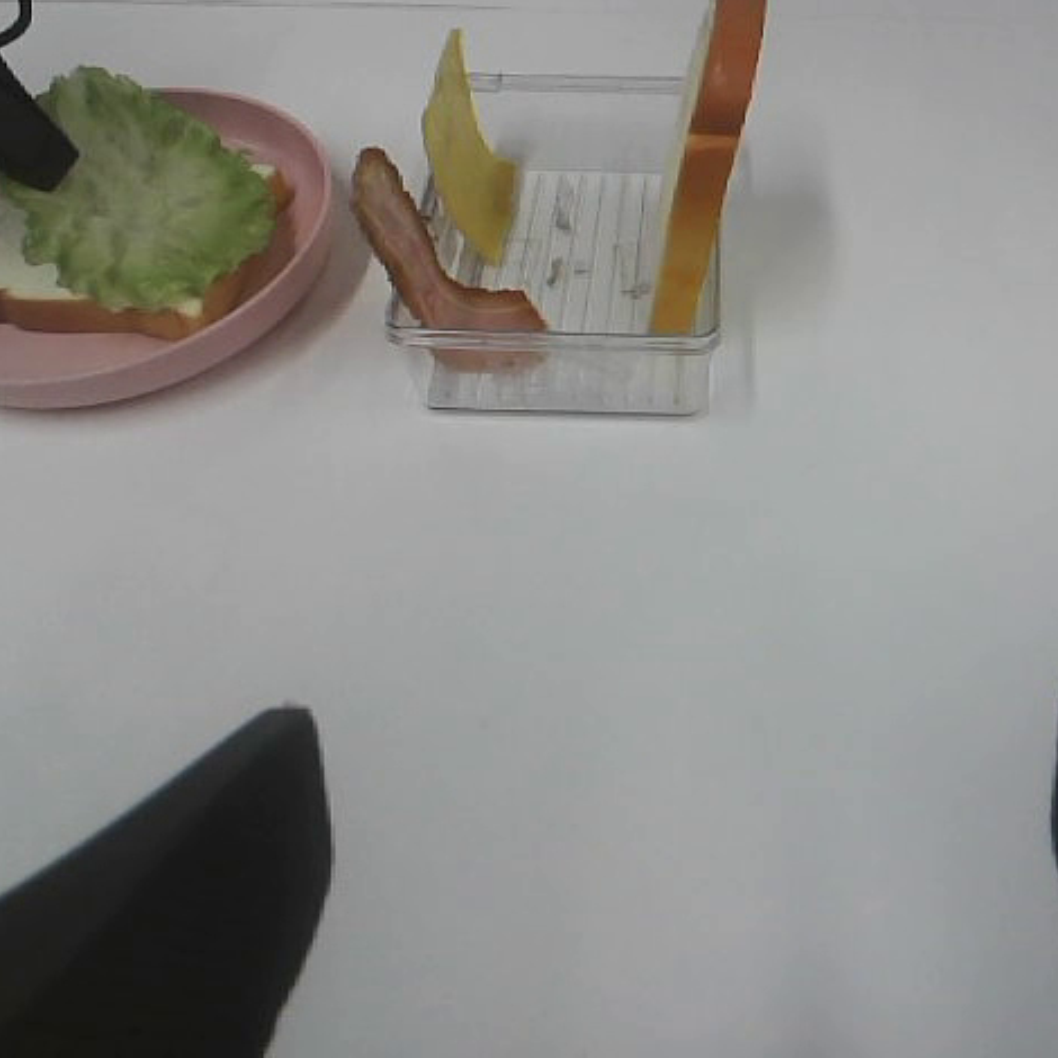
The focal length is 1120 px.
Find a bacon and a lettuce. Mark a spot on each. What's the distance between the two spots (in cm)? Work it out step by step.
Bacon: at (451, 305), depth: about 45.9 cm
Lettuce: at (156, 212), depth: about 49.9 cm
Gap in the image plane: about 14.4 cm
Depth gap = 49.9 - 45.9 = 4.0 cm
Total distance = sqrt(gap in the image plane^2 + depth gap^2) = sqrt(14.4^2 + 4.0^2) = 14.9 cm
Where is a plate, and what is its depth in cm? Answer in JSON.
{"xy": [5, 365], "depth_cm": 48.7}
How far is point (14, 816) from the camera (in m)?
0.36
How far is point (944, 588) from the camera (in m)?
0.42
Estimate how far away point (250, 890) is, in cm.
10.0
